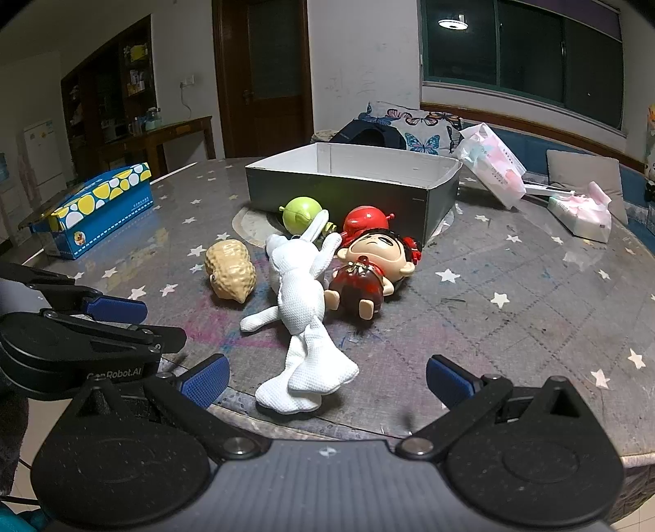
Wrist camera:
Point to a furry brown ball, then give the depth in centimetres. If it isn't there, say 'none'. none
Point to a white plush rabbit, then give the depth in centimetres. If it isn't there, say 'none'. 301,305, 20 centimeters
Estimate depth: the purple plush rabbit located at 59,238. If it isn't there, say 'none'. none
